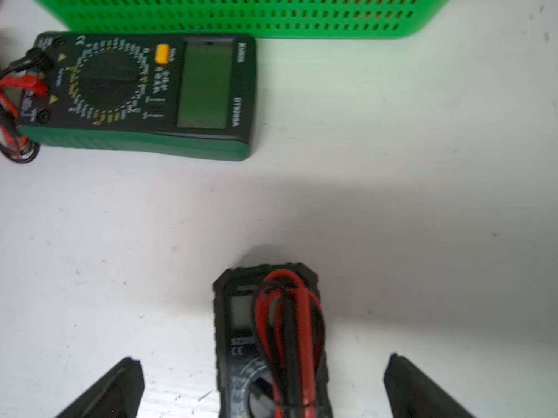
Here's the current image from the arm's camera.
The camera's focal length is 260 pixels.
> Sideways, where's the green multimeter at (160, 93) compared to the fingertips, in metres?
0.072 m to the left, roughly.
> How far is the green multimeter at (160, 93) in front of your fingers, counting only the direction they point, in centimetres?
13.2 cm forward.
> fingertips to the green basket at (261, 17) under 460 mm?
Yes
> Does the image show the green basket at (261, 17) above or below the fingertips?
In the image, the green basket at (261, 17) is above the fingertips.
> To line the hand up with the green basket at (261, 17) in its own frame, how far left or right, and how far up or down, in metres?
You'd move 0.002 m to the left and 0.131 m up.
